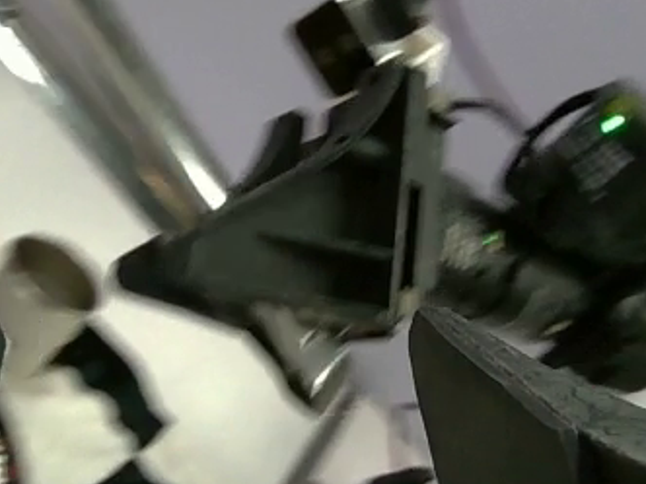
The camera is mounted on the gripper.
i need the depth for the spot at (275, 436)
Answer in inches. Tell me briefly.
The spot at (275, 436) appears at a camera distance of 28.8 in.

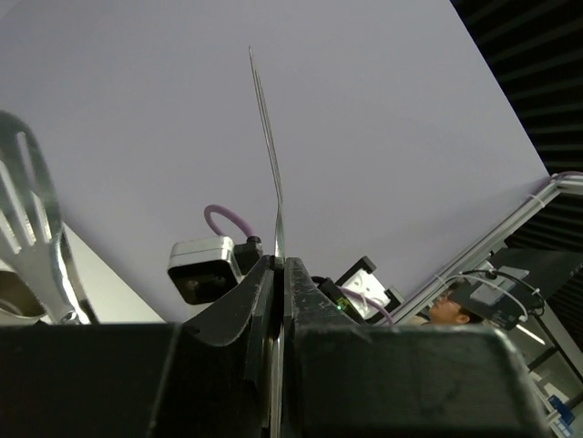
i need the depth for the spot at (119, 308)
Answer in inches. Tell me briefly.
The spot at (119, 308) appears at a camera distance of 27.1 in.

